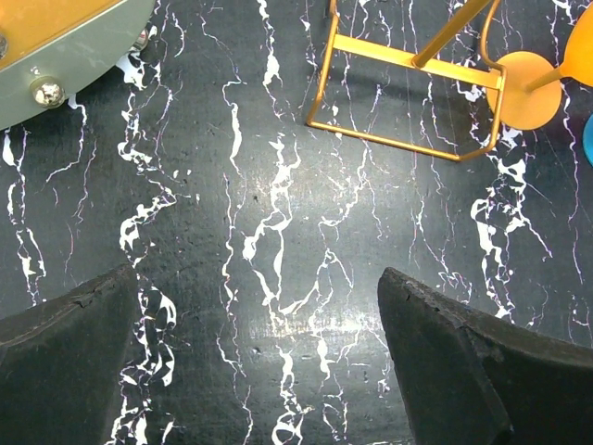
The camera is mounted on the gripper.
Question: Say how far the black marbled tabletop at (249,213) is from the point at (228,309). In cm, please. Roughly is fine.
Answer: roughly 9 cm

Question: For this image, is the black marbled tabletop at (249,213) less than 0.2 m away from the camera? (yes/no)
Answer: no

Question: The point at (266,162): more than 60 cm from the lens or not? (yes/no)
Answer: no

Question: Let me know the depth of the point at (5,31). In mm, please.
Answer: Roughly 212 mm.

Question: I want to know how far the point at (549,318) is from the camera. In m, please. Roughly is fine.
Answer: Approximately 0.39 m.

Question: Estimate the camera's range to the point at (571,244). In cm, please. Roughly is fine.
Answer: 40 cm from the camera.

